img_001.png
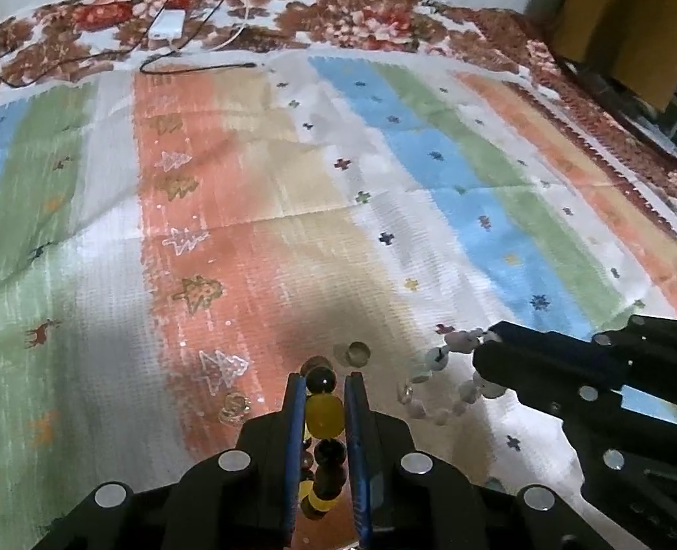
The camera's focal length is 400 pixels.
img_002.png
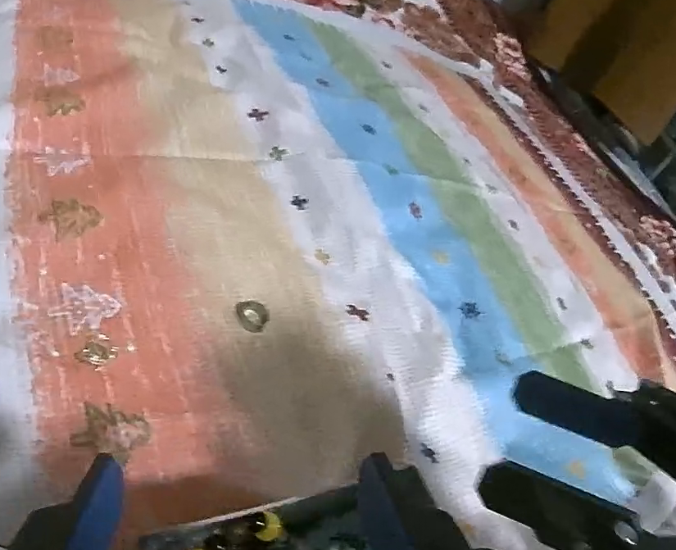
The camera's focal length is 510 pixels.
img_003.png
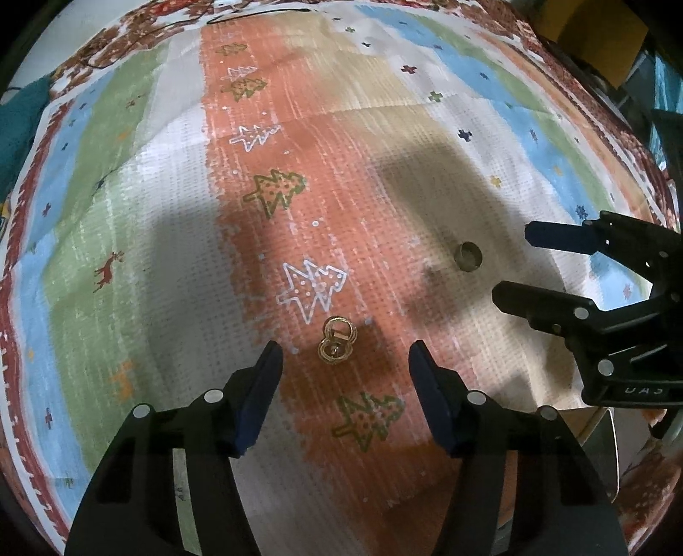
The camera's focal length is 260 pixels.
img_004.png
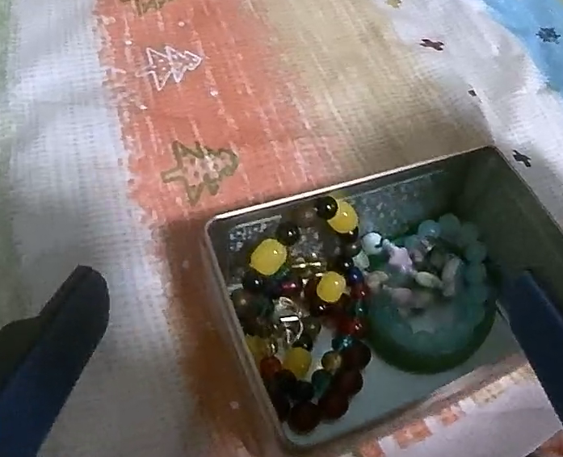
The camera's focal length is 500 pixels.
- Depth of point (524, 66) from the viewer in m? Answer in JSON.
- {"answer_m": 0.333}
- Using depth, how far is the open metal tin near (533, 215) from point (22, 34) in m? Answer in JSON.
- {"answer_m": 0.332}
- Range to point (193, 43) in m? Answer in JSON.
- {"answer_m": 0.308}
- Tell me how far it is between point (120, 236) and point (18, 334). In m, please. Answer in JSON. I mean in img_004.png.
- {"answer_m": 0.159}
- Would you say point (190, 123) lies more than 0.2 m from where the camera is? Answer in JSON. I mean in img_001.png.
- {"answer": true}
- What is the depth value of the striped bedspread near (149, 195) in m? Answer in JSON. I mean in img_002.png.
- {"answer_m": 0.344}
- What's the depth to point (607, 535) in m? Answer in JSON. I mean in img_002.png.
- {"answer_m": 0.115}
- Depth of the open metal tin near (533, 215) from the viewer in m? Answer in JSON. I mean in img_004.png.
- {"answer_m": 0.203}
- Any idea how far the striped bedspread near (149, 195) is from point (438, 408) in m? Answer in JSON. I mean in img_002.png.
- {"answer_m": 0.257}
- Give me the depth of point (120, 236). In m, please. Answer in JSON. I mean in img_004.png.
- {"answer_m": 0.239}
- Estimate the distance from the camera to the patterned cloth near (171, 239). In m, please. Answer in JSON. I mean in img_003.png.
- {"answer_m": 0.145}
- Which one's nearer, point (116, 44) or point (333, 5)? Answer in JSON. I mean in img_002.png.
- {"answer": "point (116, 44)"}
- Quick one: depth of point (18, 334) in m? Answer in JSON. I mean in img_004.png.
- {"answer_m": 0.084}
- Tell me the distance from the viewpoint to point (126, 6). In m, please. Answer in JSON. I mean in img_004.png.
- {"answer_m": 0.313}
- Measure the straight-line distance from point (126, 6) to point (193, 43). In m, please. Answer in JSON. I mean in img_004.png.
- {"answer_m": 0.062}
